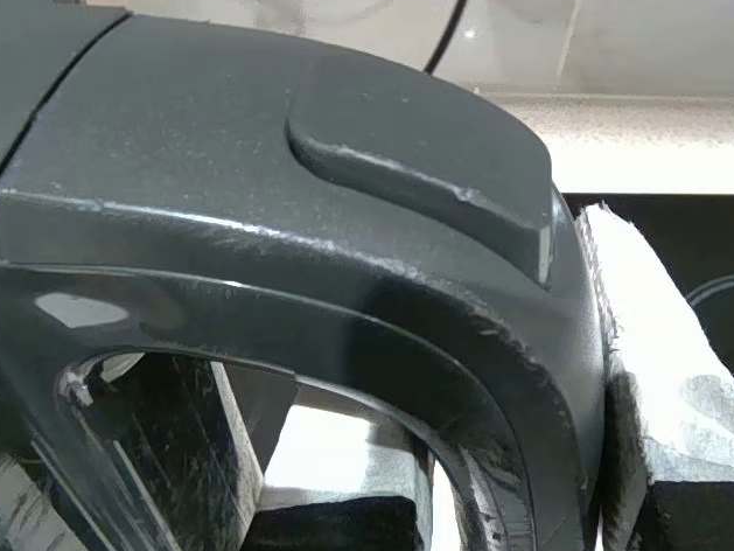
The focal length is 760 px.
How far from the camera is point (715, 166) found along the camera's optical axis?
1.997ft

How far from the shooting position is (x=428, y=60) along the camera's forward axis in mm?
548

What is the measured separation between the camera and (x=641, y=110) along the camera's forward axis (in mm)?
599

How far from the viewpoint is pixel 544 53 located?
1.811 feet

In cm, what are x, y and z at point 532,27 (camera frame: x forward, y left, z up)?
(53.4, -11.9, 17.8)

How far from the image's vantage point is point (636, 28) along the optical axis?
0.537 metres

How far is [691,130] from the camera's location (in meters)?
0.607

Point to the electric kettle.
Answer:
[175,236]

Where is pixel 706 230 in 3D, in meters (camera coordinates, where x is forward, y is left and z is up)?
(0.564, -0.264, 0.035)

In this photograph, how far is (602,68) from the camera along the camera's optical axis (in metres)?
0.564

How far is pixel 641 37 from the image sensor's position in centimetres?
54.5
